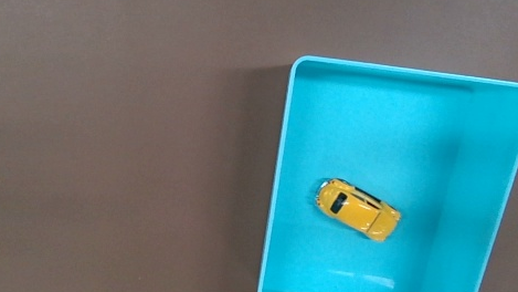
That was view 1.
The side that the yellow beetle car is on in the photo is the right.
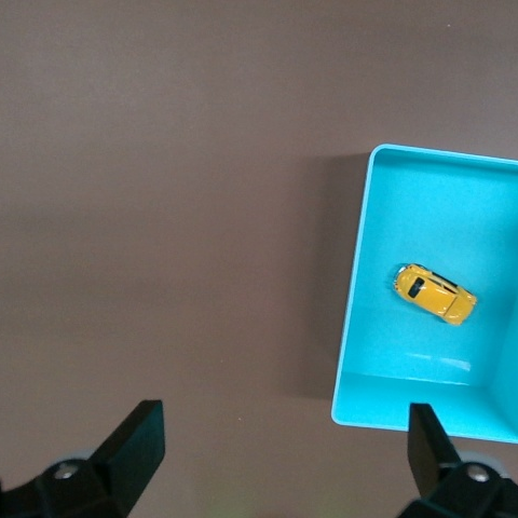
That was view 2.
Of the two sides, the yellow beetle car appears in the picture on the right.
